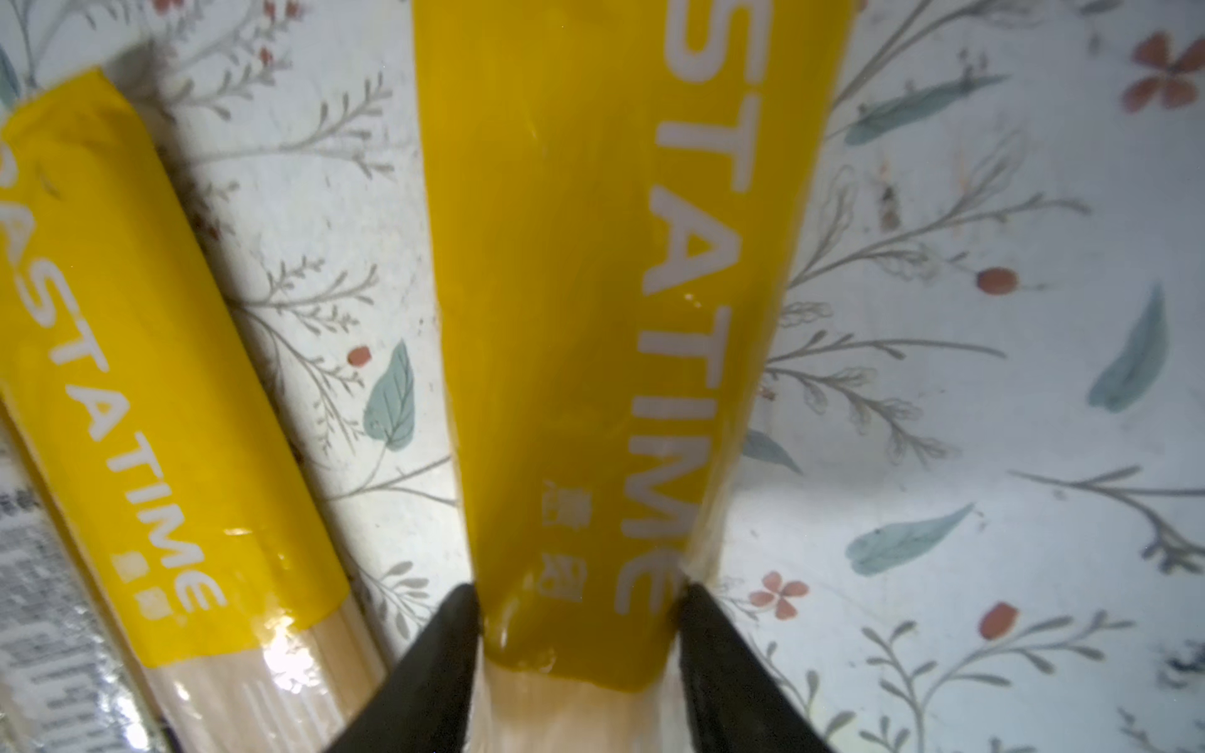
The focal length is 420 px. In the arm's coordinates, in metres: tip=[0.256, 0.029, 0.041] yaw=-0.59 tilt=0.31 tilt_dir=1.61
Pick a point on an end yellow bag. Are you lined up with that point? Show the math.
End yellow bag: at (135, 401)
Where the gripper would land: (596, 522)
Offset right in the picture ≈ -0.123 m
Offset up in the picture ≈ 0.036 m
Picture right, in the arm's axes = (cos(yaw), sin(yaw)) = (cos(-0.59), sin(-0.59)) = (0.831, -0.556)
Picture up, in the arm's axes = (-sin(yaw), cos(yaw)) = (0.556, 0.831)
Move = offset right × picture right + offset up × picture up = -0.123 × (0.831, -0.556) + 0.036 × (0.556, 0.831) = (-0.082, 0.098) m
New position = tip + move = (0.256, 0.029) + (-0.082, 0.098) = (0.174, 0.127) m
Distance to move = √((-0.082)² + 0.098²) = 0.128 m
Lined up (within 0.02 m)? 0.128 ≥ 0.02, so no
